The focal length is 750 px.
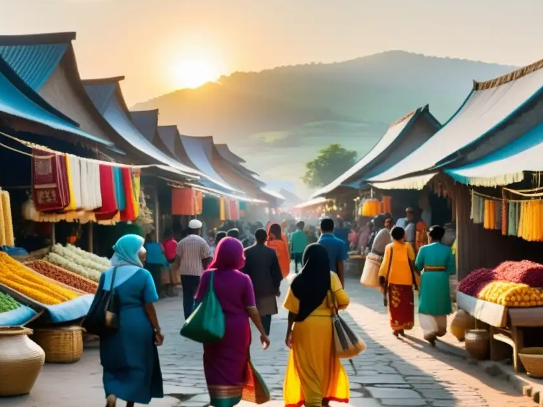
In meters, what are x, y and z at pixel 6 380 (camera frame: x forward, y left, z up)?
(7.26, 2.56, -1.71)

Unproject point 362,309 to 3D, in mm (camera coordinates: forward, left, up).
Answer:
(15553, -1909, -2220)

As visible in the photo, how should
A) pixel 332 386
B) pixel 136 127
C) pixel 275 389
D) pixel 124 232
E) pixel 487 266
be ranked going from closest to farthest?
pixel 332 386
pixel 275 389
pixel 487 266
pixel 124 232
pixel 136 127

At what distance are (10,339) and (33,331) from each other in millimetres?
1390

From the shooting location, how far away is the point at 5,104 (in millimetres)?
11014

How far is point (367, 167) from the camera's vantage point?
2612cm

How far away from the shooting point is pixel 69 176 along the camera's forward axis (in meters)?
10.9

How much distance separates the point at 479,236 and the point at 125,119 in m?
13.9

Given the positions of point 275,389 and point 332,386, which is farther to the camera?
point 275,389

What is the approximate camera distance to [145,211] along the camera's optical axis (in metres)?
16.7

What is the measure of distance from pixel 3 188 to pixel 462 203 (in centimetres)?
854

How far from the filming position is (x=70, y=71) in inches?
712

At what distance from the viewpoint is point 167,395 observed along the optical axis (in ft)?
25.0

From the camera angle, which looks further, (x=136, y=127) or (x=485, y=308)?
(x=136, y=127)

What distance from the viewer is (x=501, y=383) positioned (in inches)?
337

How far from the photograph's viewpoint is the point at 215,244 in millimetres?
20063

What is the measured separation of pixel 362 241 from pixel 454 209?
8.27 meters

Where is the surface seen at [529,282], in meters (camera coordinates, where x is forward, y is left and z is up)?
(8.90, -3.09, -0.95)

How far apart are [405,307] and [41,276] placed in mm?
5417

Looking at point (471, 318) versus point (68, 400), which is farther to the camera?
point (471, 318)

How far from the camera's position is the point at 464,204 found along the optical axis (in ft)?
47.0

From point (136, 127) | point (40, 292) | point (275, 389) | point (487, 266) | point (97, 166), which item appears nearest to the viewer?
point (275, 389)

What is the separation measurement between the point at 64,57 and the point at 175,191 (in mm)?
4547
